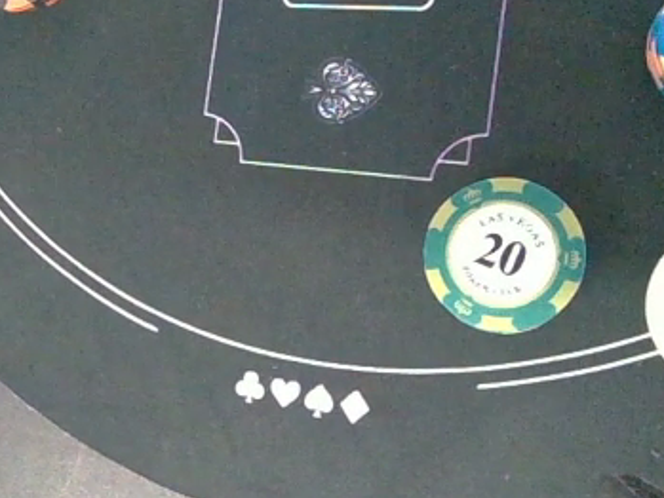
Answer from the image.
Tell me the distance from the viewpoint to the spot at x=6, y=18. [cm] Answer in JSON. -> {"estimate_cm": 25.2}
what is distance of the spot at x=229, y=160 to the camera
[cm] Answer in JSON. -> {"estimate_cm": 23.3}
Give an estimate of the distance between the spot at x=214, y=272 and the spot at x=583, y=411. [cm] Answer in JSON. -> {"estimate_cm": 11.3}
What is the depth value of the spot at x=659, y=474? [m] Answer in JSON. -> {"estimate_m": 0.206}
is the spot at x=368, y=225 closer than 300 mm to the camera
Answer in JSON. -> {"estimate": true}
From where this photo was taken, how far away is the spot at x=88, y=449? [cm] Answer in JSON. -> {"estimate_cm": 23.9}
